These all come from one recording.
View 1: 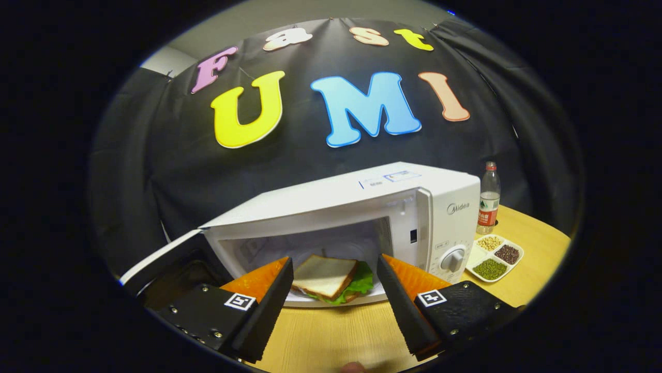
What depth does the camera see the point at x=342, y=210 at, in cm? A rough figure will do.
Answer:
18
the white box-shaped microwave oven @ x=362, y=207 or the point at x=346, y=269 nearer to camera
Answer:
white box-shaped microwave oven @ x=362, y=207
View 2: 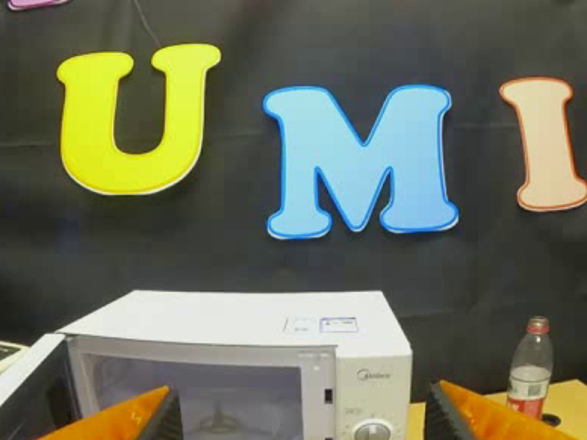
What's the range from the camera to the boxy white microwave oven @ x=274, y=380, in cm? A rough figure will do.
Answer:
63
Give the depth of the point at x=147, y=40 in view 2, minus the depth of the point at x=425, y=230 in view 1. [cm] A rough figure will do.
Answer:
68
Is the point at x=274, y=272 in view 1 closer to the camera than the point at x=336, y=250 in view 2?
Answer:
yes
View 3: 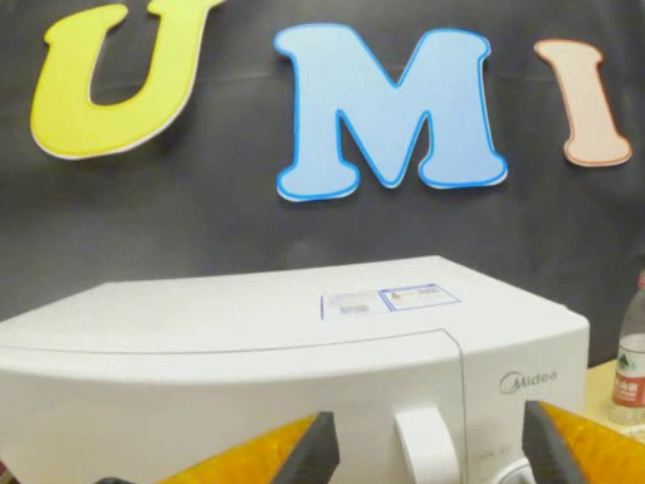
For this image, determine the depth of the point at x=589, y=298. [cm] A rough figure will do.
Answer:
59
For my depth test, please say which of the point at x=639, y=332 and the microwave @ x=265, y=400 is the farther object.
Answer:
point at x=639, y=332
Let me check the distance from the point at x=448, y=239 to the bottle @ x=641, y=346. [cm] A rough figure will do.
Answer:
34
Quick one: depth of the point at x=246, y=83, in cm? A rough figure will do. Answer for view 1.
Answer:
46
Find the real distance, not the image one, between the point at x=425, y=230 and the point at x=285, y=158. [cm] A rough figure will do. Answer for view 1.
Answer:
46
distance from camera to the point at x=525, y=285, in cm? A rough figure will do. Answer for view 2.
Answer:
85
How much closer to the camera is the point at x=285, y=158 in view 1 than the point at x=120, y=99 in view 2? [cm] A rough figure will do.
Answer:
34
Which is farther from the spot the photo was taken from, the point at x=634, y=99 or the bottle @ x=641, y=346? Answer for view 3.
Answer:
point at x=634, y=99
